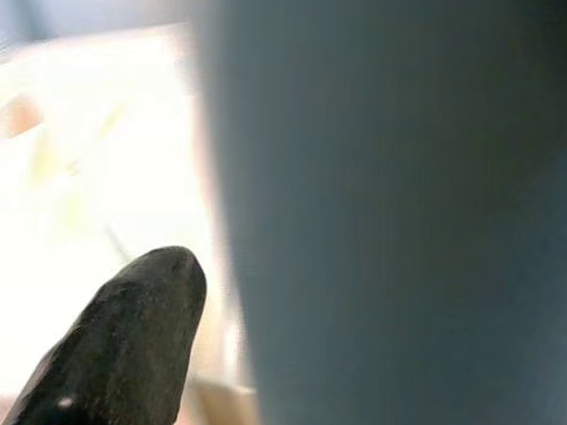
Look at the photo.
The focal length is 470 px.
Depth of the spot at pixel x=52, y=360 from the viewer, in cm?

7.2cm

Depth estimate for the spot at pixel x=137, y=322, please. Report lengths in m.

0.069m

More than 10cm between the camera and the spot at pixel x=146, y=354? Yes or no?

no

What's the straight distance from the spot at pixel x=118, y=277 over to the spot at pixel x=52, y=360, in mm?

17mm

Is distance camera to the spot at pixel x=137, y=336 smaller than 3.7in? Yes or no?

yes

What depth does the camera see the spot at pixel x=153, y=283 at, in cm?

7.7cm

